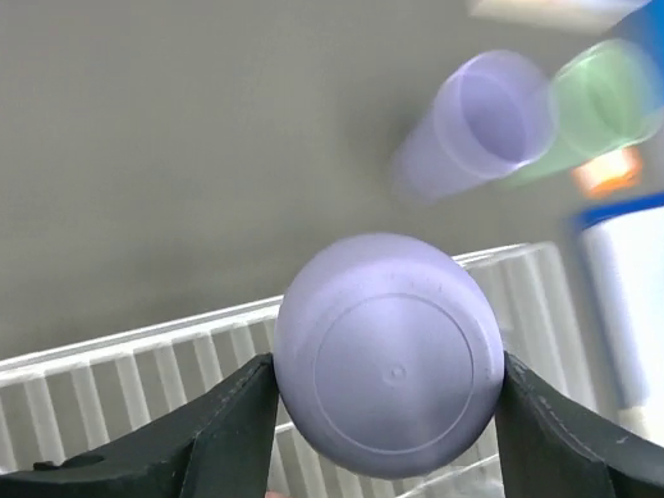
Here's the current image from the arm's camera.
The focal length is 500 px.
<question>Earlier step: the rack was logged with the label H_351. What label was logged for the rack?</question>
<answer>H_351</answer>
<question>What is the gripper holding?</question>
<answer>A lilac cup, bottom facing the camera.</answer>
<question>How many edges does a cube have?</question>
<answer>A cube has twelve edges.</answer>
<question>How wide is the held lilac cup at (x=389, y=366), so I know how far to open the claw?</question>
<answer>around 0.057 m</answer>
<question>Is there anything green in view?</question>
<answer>Yes, there is a translucent green cup near the top right.</answer>
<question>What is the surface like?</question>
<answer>It is a plain, grey-brown surface.</answer>
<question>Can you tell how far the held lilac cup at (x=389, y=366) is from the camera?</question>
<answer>around 0.122 m</answer>
